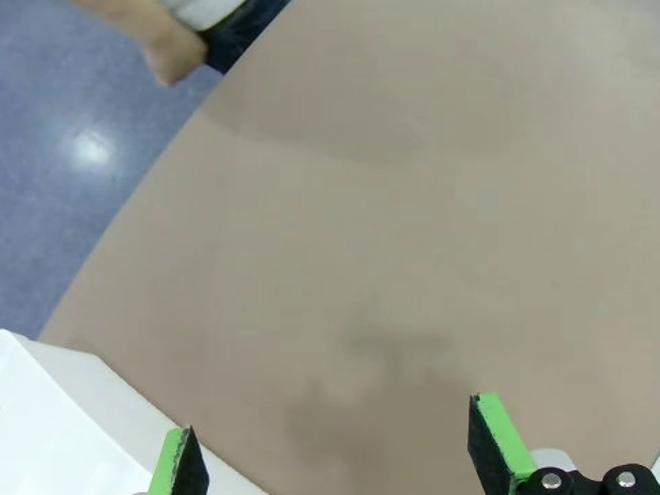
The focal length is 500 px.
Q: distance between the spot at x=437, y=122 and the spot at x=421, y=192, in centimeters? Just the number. 7.7
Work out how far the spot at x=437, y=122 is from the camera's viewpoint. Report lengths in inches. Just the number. 19.0
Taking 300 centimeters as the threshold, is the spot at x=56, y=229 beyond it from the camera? No.
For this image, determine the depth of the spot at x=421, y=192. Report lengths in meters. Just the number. 0.469
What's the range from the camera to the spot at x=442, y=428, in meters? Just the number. 0.416
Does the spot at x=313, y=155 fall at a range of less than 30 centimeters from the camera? No.
